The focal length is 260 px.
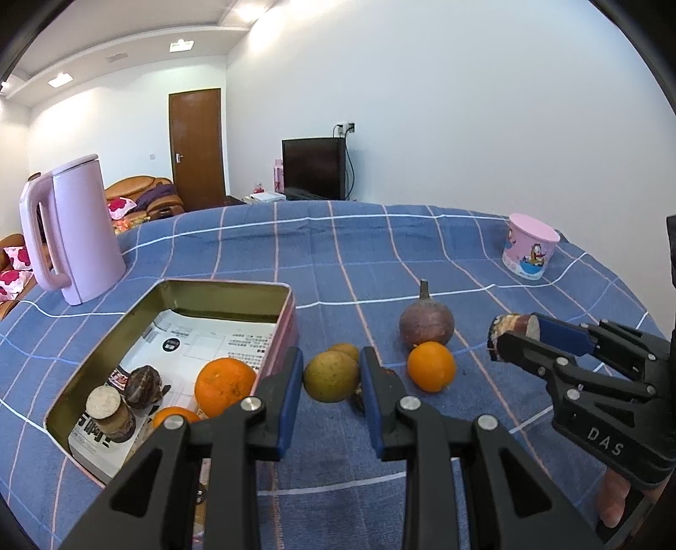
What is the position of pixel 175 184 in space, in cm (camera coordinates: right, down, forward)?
(-245.0, -164.8, 329.6)

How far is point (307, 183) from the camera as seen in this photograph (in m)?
1.80

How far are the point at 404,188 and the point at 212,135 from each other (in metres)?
3.61

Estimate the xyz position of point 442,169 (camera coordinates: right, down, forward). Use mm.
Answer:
(553, -594, 1104)

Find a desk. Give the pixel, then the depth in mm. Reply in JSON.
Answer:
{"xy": [423, 262], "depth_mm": 367}

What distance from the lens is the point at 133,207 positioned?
2.38 meters

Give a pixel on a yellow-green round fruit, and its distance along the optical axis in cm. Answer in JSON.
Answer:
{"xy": [332, 377], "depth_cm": 11.0}

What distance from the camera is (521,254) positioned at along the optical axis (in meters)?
0.33

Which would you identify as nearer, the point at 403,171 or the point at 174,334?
the point at 174,334

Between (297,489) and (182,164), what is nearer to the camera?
(297,489)

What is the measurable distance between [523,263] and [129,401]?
51.3cm

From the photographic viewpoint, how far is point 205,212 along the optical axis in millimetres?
390

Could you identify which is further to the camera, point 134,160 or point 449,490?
point 134,160

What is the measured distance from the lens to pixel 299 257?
1.189 feet

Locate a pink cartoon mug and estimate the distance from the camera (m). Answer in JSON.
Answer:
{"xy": [530, 248], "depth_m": 0.313}

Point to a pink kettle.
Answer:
(76, 233)

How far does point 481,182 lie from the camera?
957mm

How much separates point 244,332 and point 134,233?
34.9 cm

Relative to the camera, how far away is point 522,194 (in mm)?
812

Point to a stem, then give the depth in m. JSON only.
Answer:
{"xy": [424, 290], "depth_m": 0.215}

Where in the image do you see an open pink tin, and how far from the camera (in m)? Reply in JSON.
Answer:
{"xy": [237, 292], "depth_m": 0.229}

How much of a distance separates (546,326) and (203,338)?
11.23 inches

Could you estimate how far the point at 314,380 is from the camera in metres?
0.11
